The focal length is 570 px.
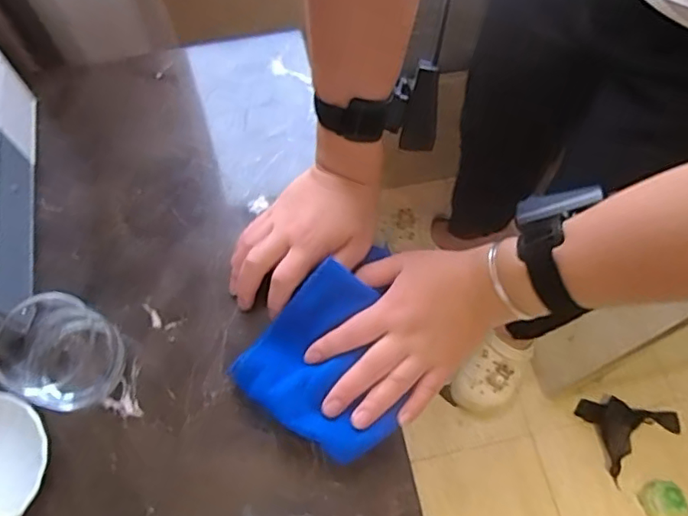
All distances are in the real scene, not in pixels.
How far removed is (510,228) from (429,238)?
0.167m

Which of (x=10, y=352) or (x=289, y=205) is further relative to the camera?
(x=289, y=205)

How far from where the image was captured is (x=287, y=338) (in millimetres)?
439

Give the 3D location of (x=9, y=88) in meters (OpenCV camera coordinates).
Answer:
(-0.305, -0.155, 0.516)

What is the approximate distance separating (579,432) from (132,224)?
95.4cm

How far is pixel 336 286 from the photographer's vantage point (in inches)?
17.72

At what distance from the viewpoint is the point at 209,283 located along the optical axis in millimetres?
488

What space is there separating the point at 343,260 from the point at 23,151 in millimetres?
314

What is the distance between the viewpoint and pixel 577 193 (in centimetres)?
43.8

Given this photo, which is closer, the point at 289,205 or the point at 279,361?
the point at 279,361

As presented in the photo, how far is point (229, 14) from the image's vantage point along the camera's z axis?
911 mm

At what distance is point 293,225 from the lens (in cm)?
46.3

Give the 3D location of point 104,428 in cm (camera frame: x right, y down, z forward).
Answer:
(-18.0, 12.7, 43.4)

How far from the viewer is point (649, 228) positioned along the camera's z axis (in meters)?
0.356

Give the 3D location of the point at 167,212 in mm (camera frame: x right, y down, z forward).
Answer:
(-160, -41, 518)

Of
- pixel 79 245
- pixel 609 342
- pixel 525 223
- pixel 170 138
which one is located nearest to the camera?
pixel 525 223

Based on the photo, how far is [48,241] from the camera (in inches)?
19.74

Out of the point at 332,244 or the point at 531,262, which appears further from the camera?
the point at 332,244

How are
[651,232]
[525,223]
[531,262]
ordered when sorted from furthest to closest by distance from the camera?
[525,223] → [531,262] → [651,232]

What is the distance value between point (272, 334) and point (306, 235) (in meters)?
0.082

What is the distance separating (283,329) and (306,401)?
0.056 meters

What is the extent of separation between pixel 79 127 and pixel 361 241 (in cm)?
31.5

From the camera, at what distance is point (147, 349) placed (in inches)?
18.22
